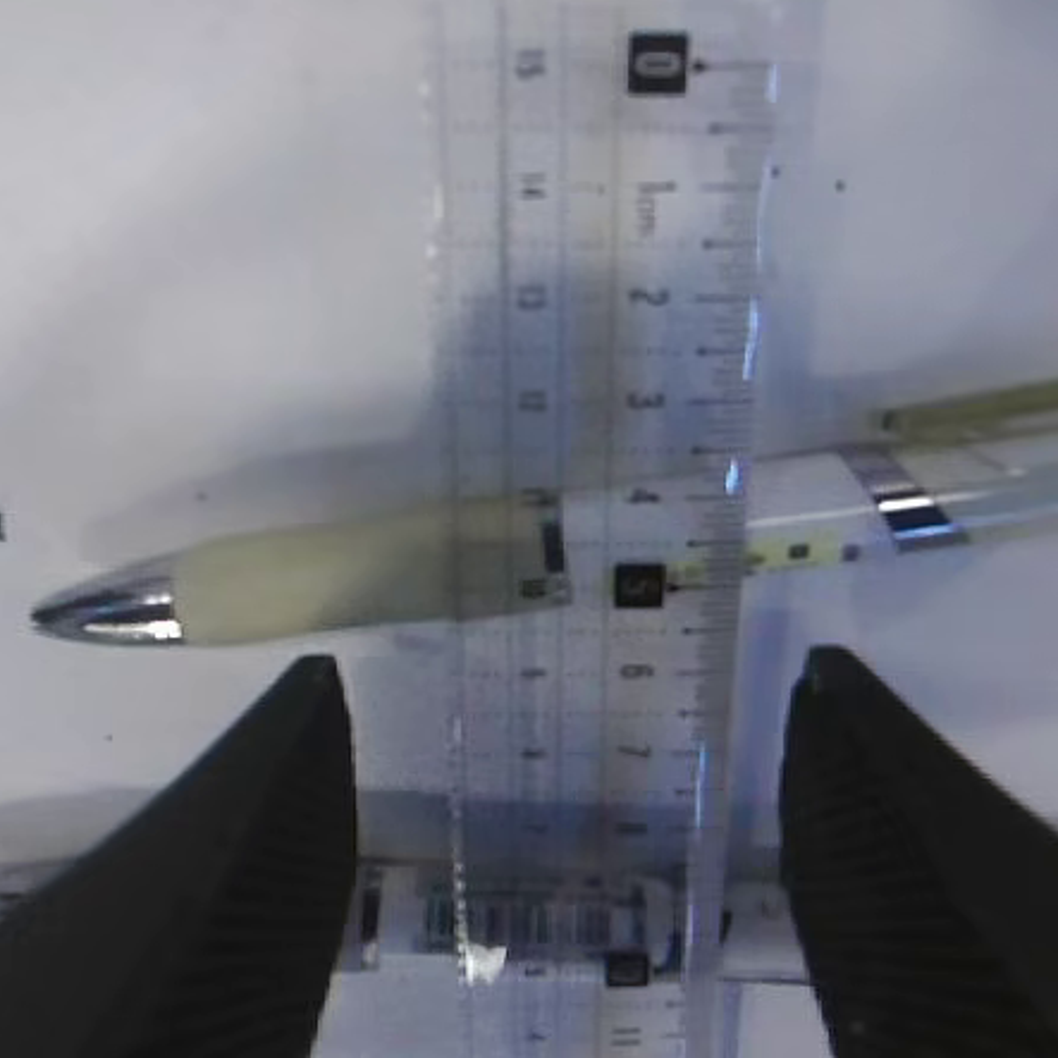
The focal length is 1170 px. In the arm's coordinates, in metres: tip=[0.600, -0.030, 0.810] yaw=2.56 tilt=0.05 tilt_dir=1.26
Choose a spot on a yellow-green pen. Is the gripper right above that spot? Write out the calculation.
Yellow-green pen: pixel (404, 571)
Where the gripper would land: (563, 676)
Offset right in the picture ≈ -0.016 m
Offset up in the picture ≈ 0.012 m
Picture right, in the arm's axes = (cos(yaw), sin(yaw)) = (cos(2.56), sin(2.56)) = (-0.836, 0.549)
Picture up, in the arm's axes = (-sin(yaw), cos(yaw)) = (-0.549, -0.836)
Move = offset right × picture right + offset up × picture up = -0.016 × (-0.836, 0.549) + 0.012 × (-0.549, -0.836) = (0.007, -0.019) m
New position = tip + move = (0.600, -0.030) + (0.007, -0.019) = (0.607, -0.049) m
Distance to move = √(0.007² + (-0.019)²) = 0.02025 m
Lined up (within 0.02 m)? 0.02025 ≥ 0.02, so no
